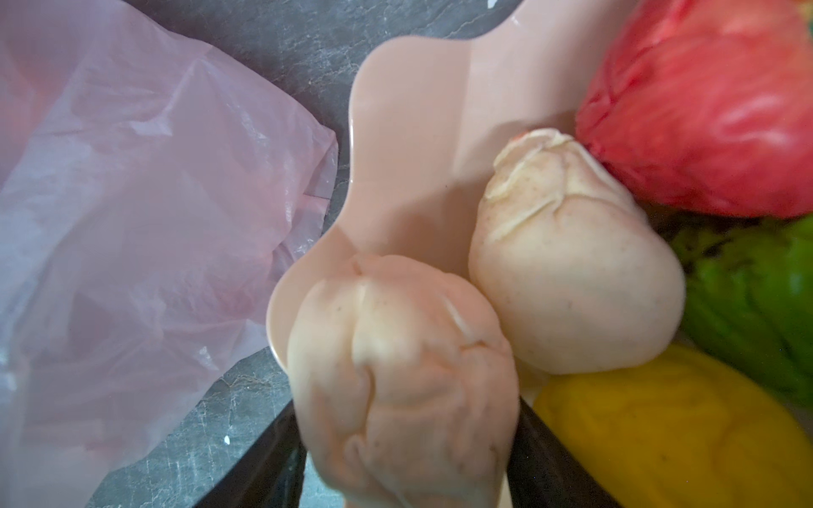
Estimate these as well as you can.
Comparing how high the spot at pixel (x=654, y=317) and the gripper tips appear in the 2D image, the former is higher.
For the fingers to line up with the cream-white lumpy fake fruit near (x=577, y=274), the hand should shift 5.2 centimetres to the right.
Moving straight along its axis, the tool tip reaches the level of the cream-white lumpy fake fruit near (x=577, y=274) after 0.8 centimetres.
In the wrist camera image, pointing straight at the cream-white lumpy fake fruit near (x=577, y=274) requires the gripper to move up.
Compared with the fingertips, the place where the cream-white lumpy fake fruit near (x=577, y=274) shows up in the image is higher.
